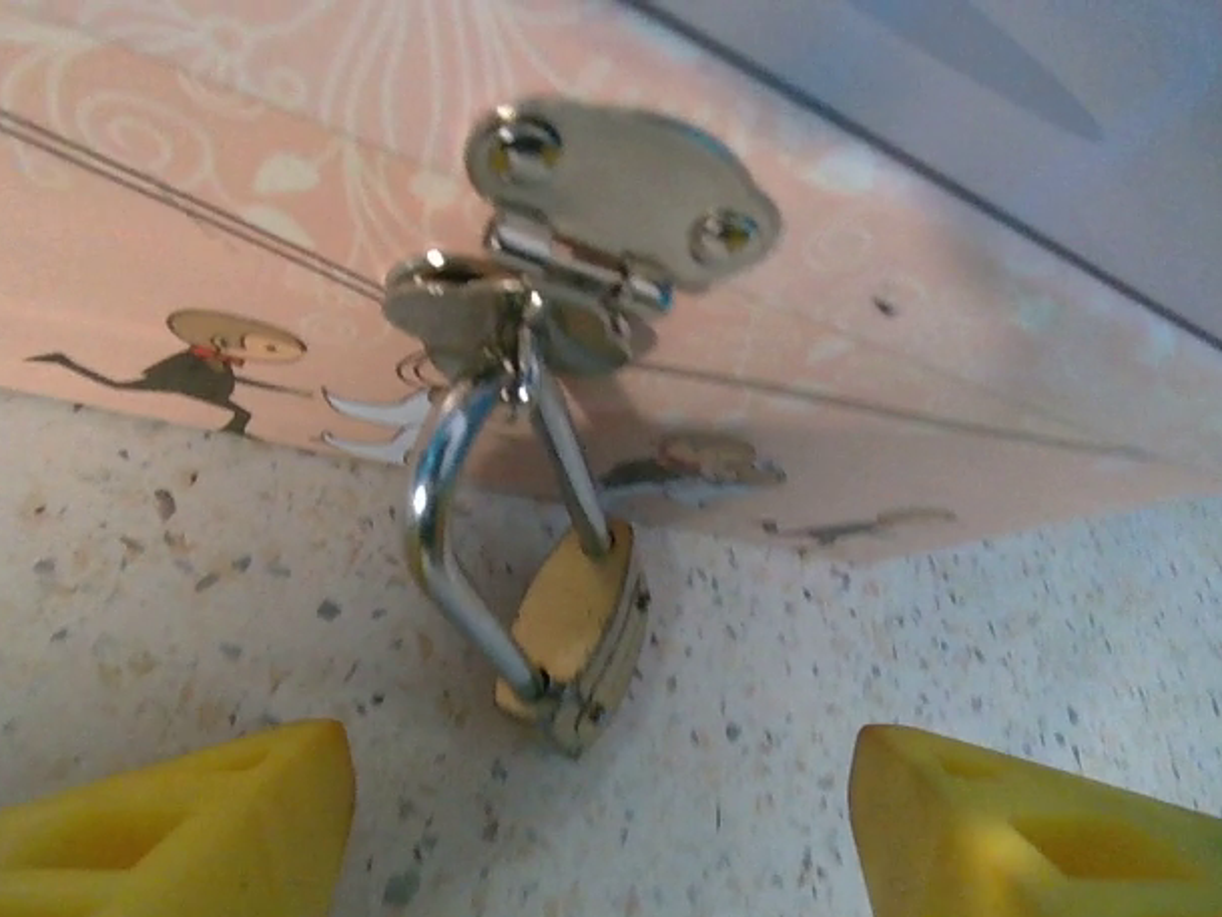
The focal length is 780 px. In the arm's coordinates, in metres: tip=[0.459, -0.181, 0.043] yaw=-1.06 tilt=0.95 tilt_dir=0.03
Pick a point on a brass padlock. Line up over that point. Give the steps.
Brass padlock: at (568, 653)
Where the gripper would land: (492, 763)
Gap right in the picture ≈ -0.002 m
Gap up in the picture ≈ 0.014 m
Picture right, in the arm's axes = (cos(yaw), sin(yaw)) = (cos(-1.06), sin(-1.06)) = (0.489, -0.872)
Picture up, in the arm's axes = (-sin(yaw), cos(yaw)) = (0.872, 0.489)
Move = gap right · picture right + gap up · picture up = -0.002 · (0.489, -0.872) + 0.014 · (0.872, 0.489) = (0.011, 0.009) m
New position = tip + move = (0.459, -0.181) + (0.011, 0.009) = (0.470, -0.172) m
Distance to move = √(0.011² + 0.009²) = 0.014 m
Lined up before the move (within 0.02 m)? 0.014 < 0.02, so yes
